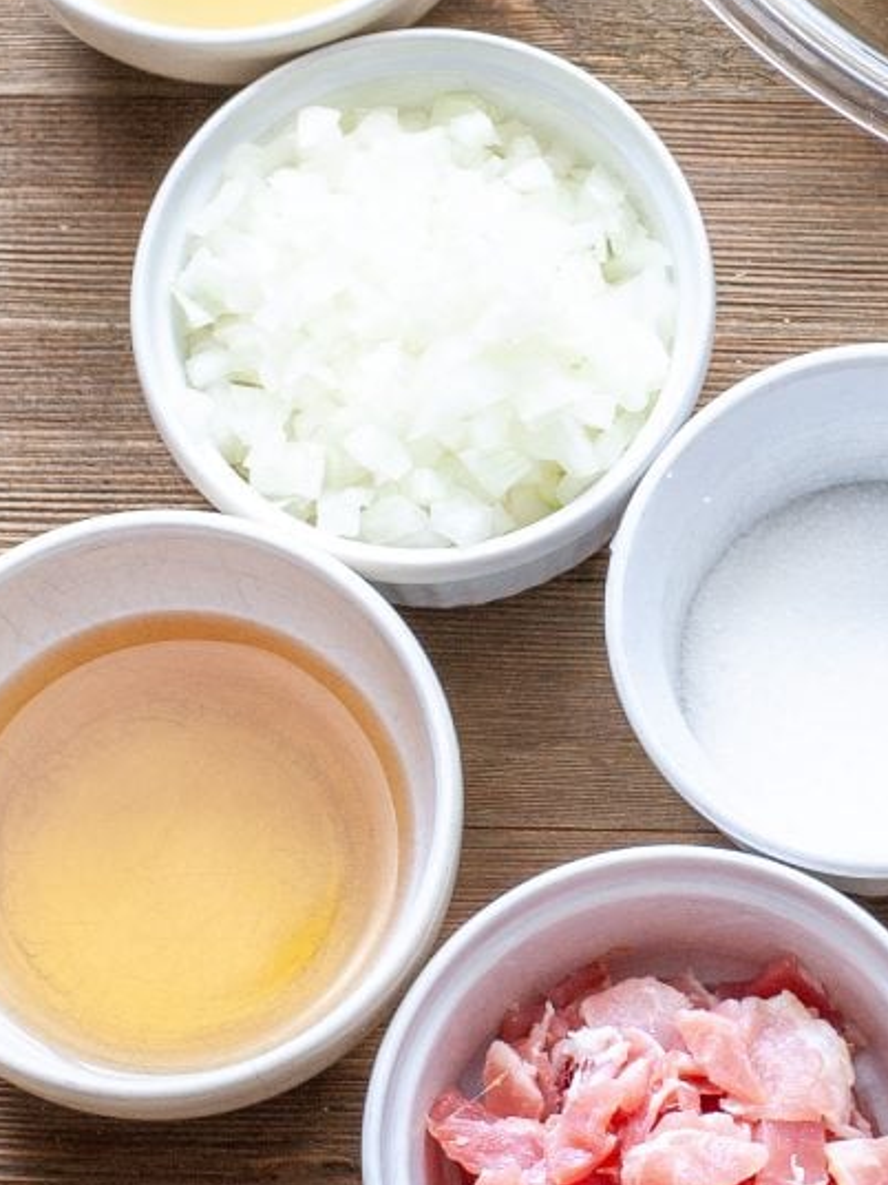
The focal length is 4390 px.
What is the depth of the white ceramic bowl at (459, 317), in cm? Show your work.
Edge pixels: (129, 317), (716, 317)
Real span ~ 10.5 cm
Span in the image = 716 - 129 = 587 px
Distance from the camera = focal length * real span / span in the image = 4390 * 10.5 / 587 = 78.5 cm
